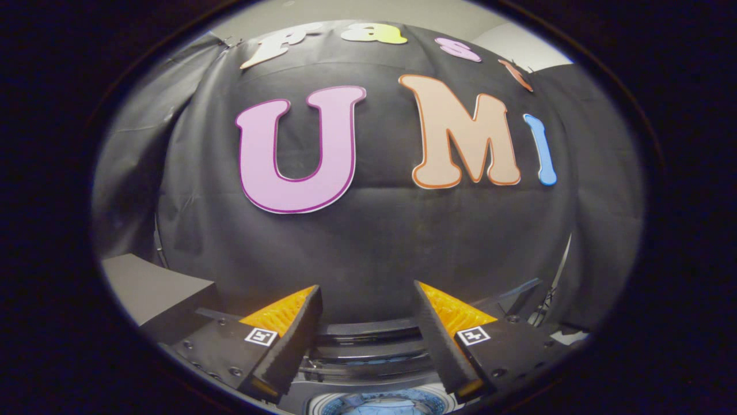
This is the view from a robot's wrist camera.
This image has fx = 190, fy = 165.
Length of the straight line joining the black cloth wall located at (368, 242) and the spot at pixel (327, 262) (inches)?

3.7 in

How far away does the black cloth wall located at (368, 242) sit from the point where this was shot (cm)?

35.6 cm

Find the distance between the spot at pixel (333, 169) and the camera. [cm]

33.4 cm

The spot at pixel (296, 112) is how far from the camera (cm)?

31.6 cm

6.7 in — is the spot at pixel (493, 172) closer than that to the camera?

nope

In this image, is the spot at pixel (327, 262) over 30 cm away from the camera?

yep

